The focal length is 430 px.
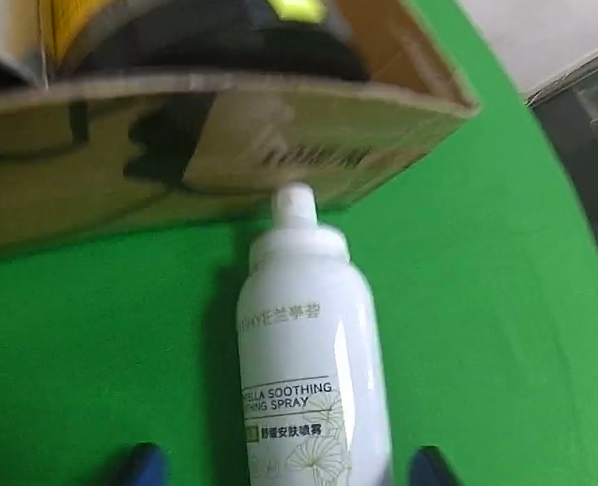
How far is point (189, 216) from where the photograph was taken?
0.503 feet

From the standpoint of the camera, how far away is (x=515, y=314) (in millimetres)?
279

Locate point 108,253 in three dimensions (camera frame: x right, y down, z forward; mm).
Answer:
(-66, 1, 141)

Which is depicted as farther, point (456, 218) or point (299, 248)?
point (456, 218)

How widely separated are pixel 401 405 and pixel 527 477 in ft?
0.44

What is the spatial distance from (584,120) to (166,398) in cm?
242.4

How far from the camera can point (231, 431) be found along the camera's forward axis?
5.48 inches

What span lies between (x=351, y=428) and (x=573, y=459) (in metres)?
0.29

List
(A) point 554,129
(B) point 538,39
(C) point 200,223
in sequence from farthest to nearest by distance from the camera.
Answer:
1. (A) point 554,129
2. (B) point 538,39
3. (C) point 200,223

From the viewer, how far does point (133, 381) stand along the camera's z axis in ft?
0.42

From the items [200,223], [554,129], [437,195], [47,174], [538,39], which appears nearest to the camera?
[47,174]

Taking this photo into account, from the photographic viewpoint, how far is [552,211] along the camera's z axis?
1.354ft

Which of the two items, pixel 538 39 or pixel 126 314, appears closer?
pixel 126 314

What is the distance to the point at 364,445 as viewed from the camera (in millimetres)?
109

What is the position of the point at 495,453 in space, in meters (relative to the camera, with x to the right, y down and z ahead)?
(0.119, 0.118, 0.215)

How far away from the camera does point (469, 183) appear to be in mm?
310

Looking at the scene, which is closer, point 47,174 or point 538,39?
point 47,174

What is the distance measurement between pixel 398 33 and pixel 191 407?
17.9 centimetres

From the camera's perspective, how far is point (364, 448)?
10.8 centimetres

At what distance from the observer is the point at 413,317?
21.4cm

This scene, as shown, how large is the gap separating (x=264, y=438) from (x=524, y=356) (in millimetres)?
231

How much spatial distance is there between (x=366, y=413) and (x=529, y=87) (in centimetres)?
232.6

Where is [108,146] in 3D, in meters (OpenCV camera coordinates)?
(-0.046, -0.025, 0.098)
